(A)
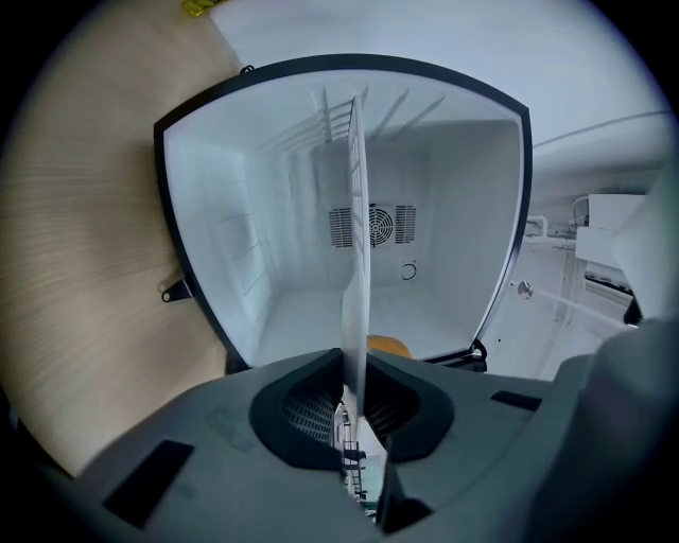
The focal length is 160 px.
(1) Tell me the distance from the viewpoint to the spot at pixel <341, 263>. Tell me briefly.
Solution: 40.2 cm.
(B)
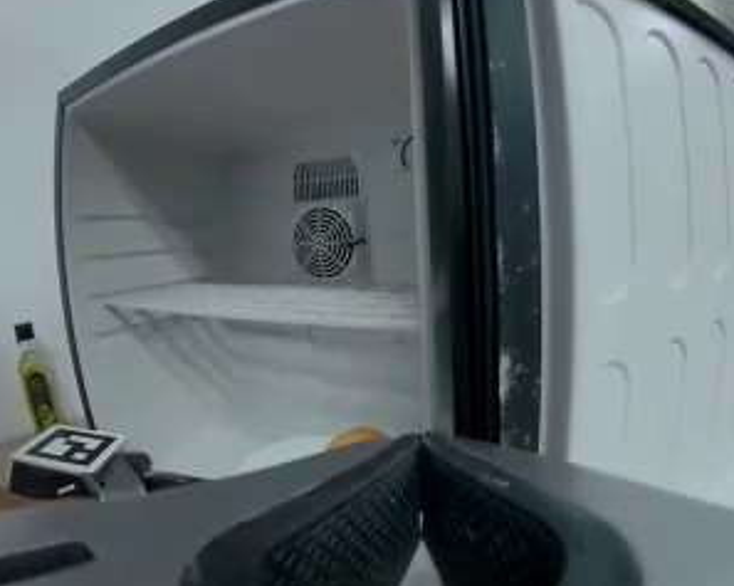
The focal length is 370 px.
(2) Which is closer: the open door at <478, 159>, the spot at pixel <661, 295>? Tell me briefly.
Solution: The open door at <478, 159>, it seems.
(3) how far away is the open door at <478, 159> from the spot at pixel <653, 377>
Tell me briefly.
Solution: Estimated: 15.4 cm.
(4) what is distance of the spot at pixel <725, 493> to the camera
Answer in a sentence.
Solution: It's 19.2 cm away.
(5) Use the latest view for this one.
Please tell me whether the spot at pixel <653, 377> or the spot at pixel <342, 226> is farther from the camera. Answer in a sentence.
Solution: The more distant is the spot at pixel <342, 226>.
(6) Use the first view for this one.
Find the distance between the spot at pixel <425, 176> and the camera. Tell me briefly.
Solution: Estimated at 28.2 cm.
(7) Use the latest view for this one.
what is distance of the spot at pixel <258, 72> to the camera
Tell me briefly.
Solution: About 24.6 cm.
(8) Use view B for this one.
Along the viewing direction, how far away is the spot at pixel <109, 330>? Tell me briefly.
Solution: Roughly 35.7 cm from the viewpoint.
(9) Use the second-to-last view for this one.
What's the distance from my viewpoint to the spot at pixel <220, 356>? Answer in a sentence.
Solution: The camera is 21.2 cm from the spot at pixel <220, 356>.
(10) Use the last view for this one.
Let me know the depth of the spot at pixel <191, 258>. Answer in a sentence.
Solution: It's roughly 44.4 cm from the lens.
